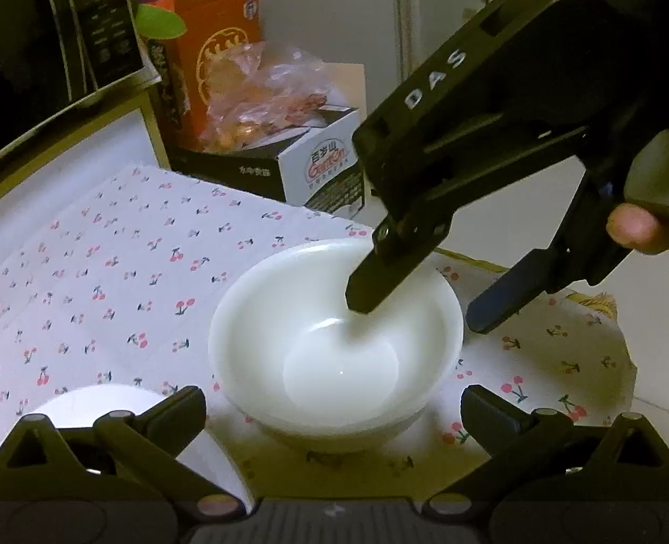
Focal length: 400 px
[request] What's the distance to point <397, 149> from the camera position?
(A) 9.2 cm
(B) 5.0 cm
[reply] (A) 9.2 cm
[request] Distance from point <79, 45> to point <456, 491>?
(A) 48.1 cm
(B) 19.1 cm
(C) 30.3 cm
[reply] (A) 48.1 cm
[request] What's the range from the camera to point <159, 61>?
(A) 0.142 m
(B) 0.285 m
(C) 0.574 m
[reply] (C) 0.574 m
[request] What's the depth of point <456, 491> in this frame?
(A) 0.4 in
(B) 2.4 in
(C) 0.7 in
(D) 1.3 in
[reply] (B) 2.4 in
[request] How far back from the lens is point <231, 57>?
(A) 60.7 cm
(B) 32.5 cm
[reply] (A) 60.7 cm
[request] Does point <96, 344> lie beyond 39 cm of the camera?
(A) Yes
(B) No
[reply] (B) No
